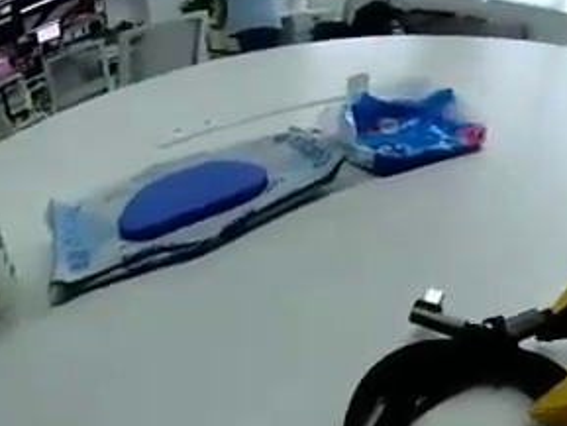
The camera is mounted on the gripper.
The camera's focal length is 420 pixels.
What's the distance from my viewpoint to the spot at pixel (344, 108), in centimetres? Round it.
The camera sees the spot at pixel (344, 108) at a depth of 32 centimetres.
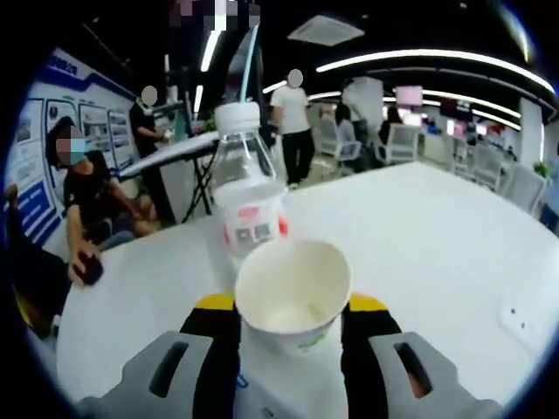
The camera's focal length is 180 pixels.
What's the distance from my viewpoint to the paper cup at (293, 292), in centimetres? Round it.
The camera sees the paper cup at (293, 292) at a depth of 13 centimetres.
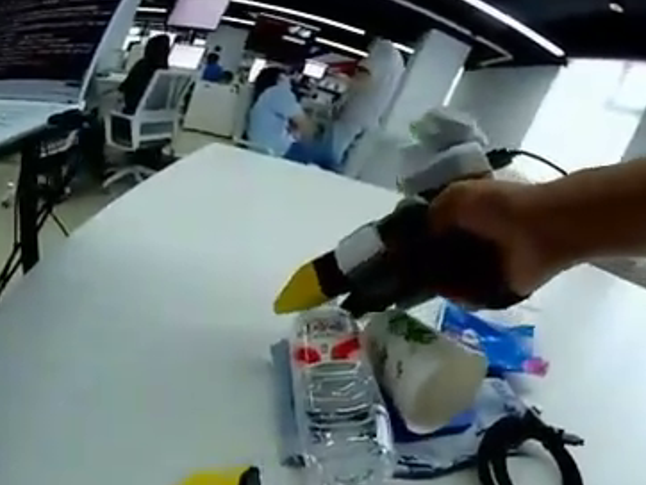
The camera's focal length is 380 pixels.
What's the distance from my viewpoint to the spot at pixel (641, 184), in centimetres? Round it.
The camera sees the spot at pixel (641, 184) at a depth of 15 centimetres.
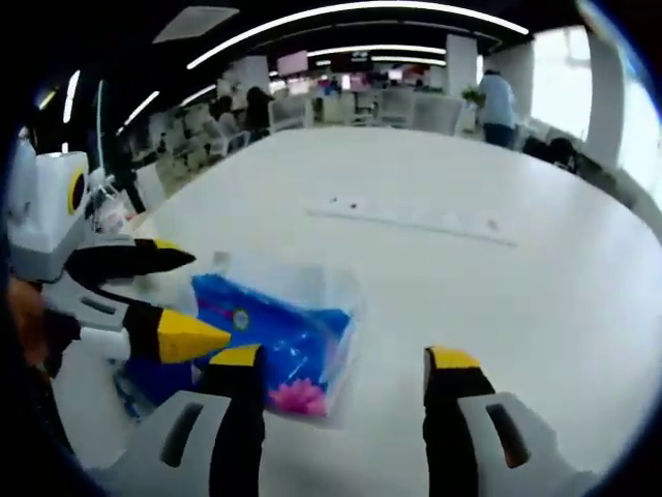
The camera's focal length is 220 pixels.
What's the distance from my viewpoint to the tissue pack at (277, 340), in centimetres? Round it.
The camera sees the tissue pack at (277, 340) at a depth of 13 centimetres.
